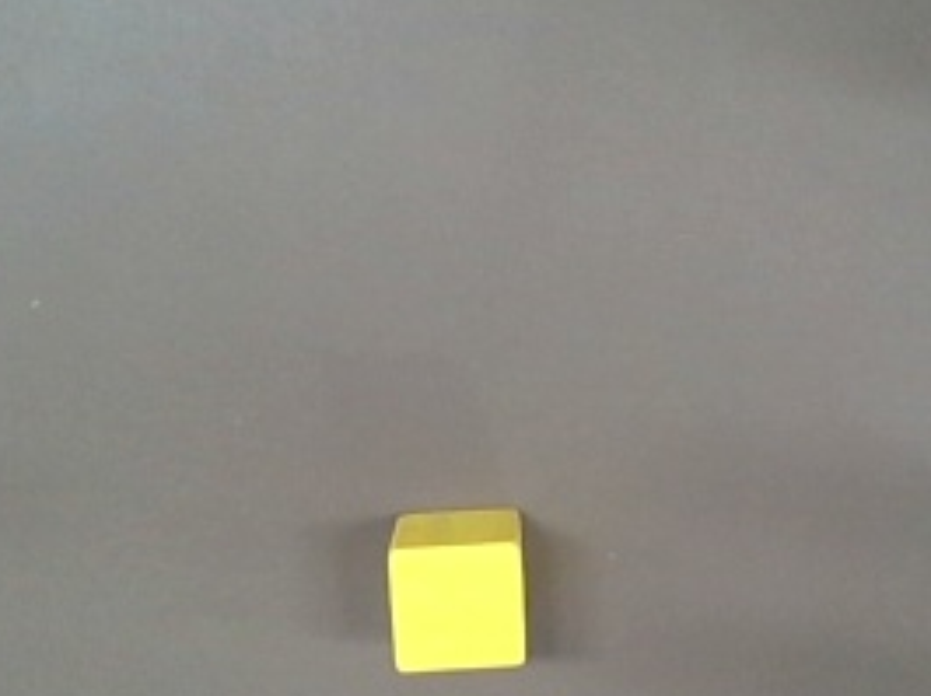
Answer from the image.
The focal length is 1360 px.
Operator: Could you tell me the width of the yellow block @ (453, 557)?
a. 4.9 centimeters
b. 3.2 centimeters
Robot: a
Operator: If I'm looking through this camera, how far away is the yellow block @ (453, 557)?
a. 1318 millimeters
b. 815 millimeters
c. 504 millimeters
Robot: c
